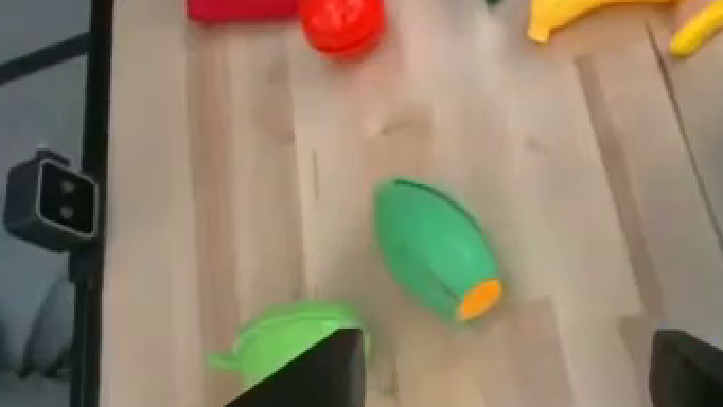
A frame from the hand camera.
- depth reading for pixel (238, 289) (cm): 42.3
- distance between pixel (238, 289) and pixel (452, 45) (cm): 19.6
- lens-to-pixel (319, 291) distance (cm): 40.1
